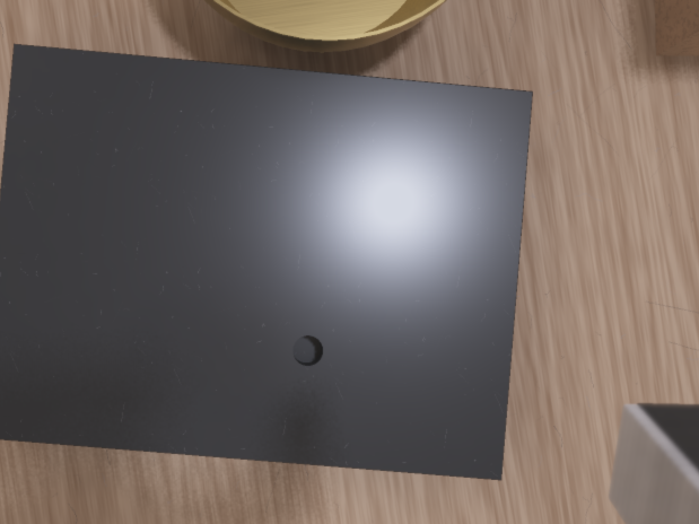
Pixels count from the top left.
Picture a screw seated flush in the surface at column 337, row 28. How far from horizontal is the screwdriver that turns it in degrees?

90 degrees

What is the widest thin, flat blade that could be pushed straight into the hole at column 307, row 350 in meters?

0.012 meters

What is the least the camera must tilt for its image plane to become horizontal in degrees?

7 degrees

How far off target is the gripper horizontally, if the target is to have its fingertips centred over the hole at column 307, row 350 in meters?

0.015 meters

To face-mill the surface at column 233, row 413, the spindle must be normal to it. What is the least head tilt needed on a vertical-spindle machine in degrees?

0 degrees

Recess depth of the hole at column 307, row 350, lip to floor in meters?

0.013 meters

